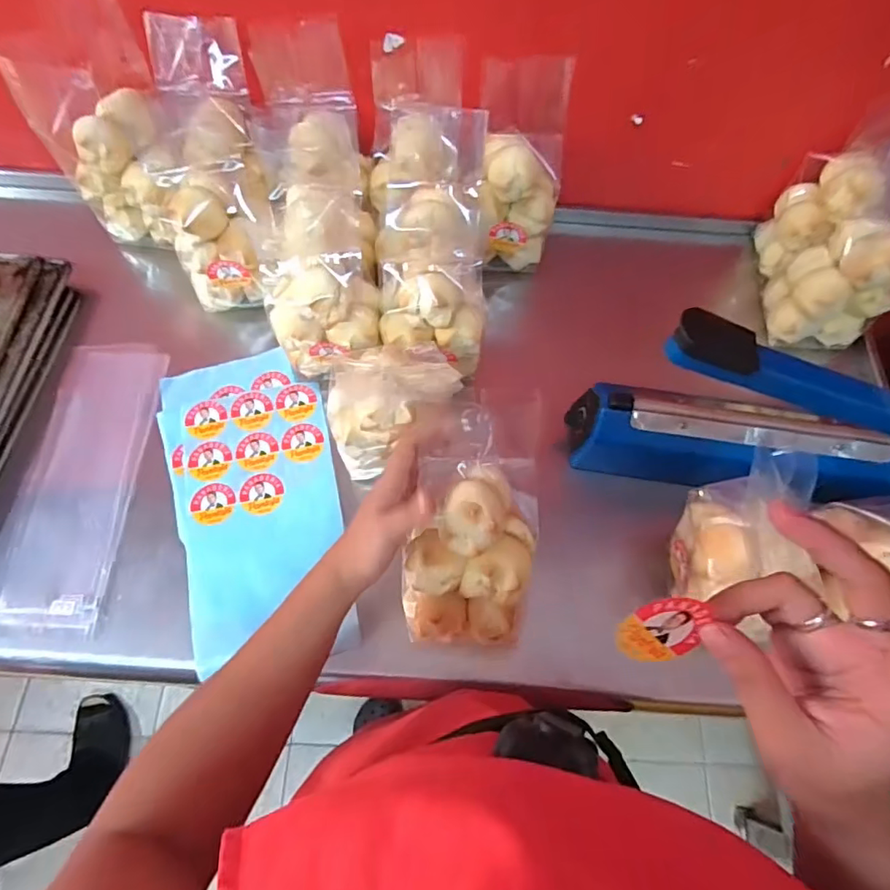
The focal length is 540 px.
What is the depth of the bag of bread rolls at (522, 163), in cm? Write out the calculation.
Endpoints: (537, 55), (512, 271)
Real size ≈ 24.0 cm
Size in the image = √((537 - 512)² + (271 - 55)²) = 217 px
Depth = focal length · real size / size in the image = 540 · 24.0 / 217 = 59.7 cm
